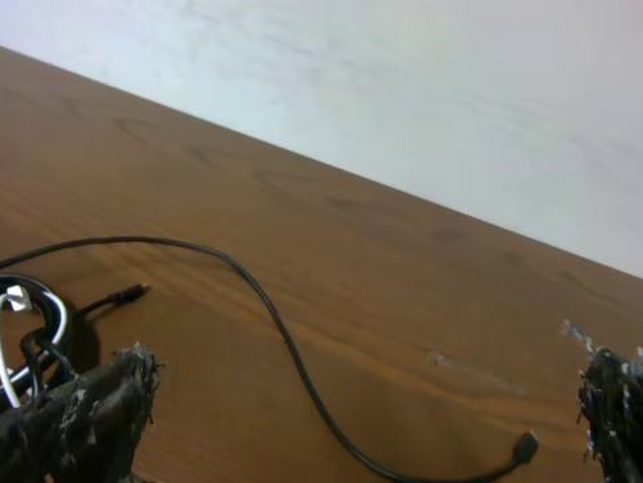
Prompt: How much reach is still needed along the approach axis to get level with the coil at pixel <4, 340>? Tell me briefly.
Response: 5.7 inches ahead.

Prompt: How far do I shift left or right to line up with the coil at pixel <4, 340>? Tell me briefly.
Response: 8.7 inches to the left or so.

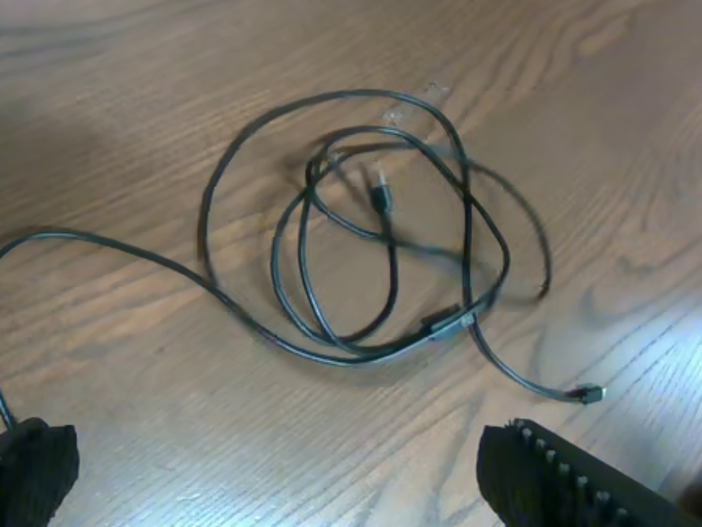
Prompt: How much reach is still needed along the approach axis to get level with the small plug at pixel <589, 396>? Tell me briefly.
Response: 10.4 inches ahead.

Prompt: How far do I shift left or right to line up with the small plug at pixel <589, 396>? Tell me briefly.
Response: 10.2 inches to the right or so.

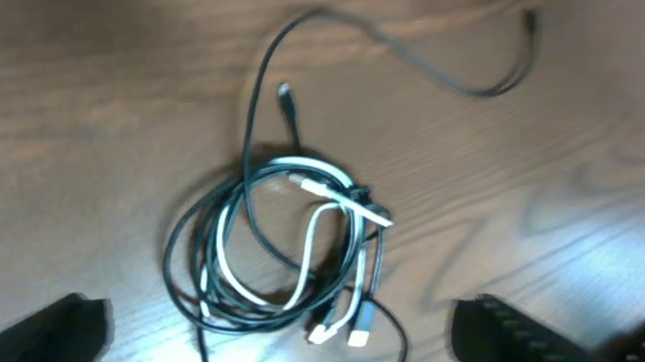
Prompt: How much reach is still needed along the approach axis to get level with the coil at pixel <279, 247>? Tell me briefly.
Response: 7.8 inches ahead.

